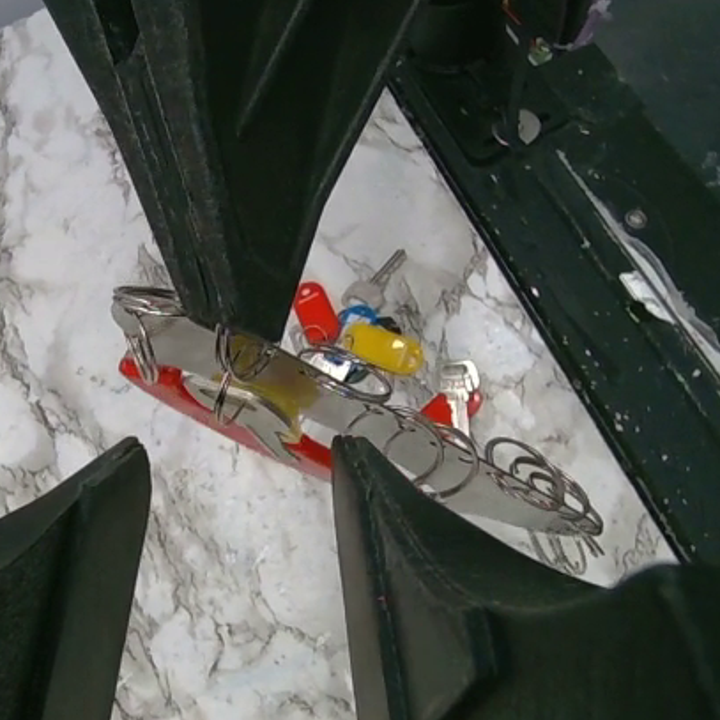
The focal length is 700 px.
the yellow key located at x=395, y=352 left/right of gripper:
Right
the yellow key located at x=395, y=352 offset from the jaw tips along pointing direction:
7.4 inches
